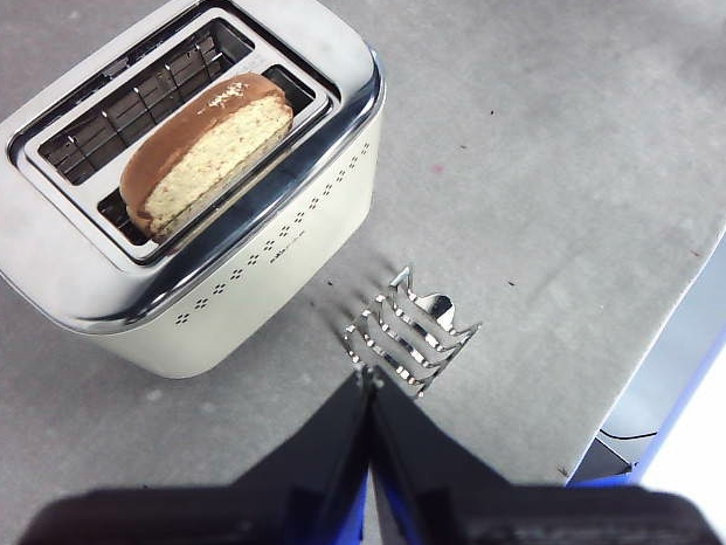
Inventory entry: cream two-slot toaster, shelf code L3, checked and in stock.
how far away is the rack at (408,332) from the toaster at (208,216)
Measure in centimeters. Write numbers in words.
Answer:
Twenty-three centimetres
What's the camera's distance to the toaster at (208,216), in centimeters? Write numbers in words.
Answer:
Thirty centimetres
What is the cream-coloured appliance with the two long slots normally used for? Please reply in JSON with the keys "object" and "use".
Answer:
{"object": "toaster", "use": "browning slices of bread with heat"}
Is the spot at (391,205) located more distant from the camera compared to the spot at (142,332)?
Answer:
Yes
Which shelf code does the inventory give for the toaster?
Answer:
The inventory gives the toaster's shelf code as L3.
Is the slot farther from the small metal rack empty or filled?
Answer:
It's empty.
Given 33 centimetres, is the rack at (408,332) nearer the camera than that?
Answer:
No
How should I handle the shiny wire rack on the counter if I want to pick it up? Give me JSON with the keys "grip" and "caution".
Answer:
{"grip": "take hold of it gently by one of its metal loops", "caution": "avoid squeezing hard, as the thin metal could bend"}
